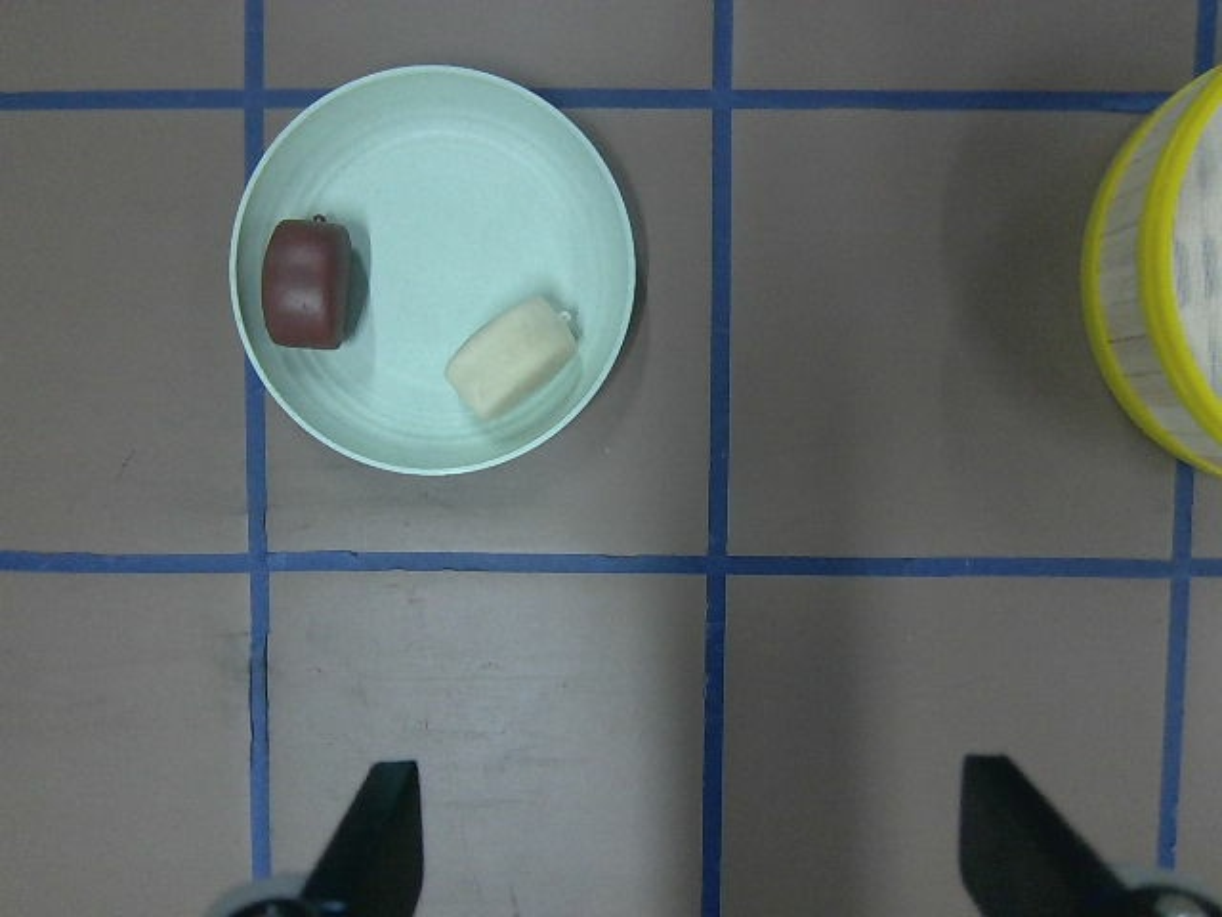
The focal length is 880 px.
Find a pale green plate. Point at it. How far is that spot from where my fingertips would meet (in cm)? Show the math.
Where the fingertips would meet: at (684, 778), depth ≈ 16.0 cm
Pale green plate: at (478, 201), depth ≈ 45.2 cm
Ahead = object depth − fingertip depth = 45.2 − 16.0 = 29.2 cm
Right of the fingertips ≈ -8.4 cm
Down from the fingertips ≈ -18.9 cm
Total distance = √(ahead² + right² + down²) = √(29.2² + (-8.4)² + (-18.9)²) = 35.8 cm
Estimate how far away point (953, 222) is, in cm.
45.1
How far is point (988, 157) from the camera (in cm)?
44.9
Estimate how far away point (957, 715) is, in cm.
46.4
